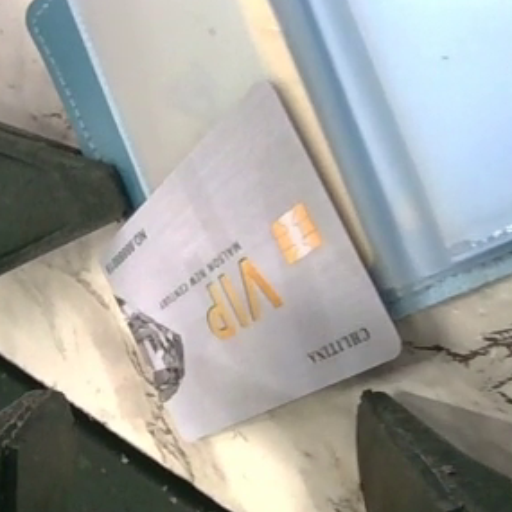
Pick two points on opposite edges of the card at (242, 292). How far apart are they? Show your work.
Real size: about 5.5 cm
Edges: (179, 166), (295, 397)
Size in pixels = sqrt((295 - 179)^2 + (397 - 166)^2) = 258 px
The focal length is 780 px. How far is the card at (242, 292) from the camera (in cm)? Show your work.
Depth = focal length * real size / size in pixels = 780 * 5.5 / 258 = 16.6 cm
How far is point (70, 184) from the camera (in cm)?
18.3
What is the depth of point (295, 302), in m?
0.154
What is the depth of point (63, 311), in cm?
24.0
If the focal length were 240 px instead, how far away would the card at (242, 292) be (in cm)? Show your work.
Depth = focal length * real size / size in pixels = 240 * 5.5 / 258 = 5.1 cm
